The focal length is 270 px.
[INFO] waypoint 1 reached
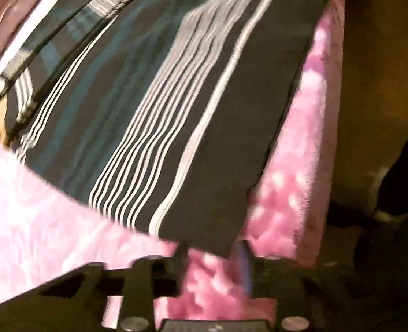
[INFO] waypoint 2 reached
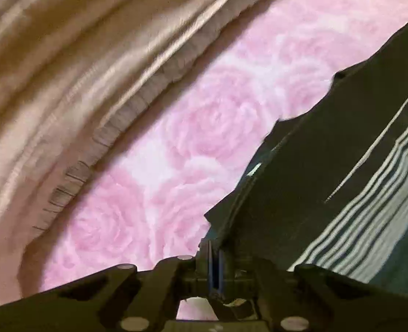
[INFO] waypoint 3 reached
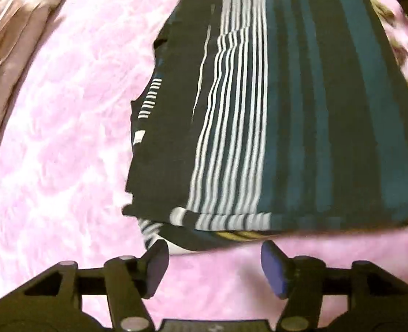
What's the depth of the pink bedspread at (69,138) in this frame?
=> The camera is 393 millimetres from the pink bedspread at (69,138).
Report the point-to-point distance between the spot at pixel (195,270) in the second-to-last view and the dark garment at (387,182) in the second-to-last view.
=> I get 238 millimetres.
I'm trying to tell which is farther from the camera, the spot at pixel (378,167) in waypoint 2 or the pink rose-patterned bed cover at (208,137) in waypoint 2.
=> The pink rose-patterned bed cover at (208,137) in waypoint 2 is further.
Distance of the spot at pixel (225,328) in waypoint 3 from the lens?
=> That's 59 millimetres.
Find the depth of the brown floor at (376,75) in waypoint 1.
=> About 758 millimetres from the camera.
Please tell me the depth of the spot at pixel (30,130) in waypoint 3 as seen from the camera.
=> About 450 millimetres from the camera.
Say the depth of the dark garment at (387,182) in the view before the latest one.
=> The dark garment at (387,182) in the view before the latest one sits about 242 millimetres away.
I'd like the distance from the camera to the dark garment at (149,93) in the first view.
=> Roughly 293 millimetres.
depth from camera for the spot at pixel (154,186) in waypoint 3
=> 298 millimetres or so.
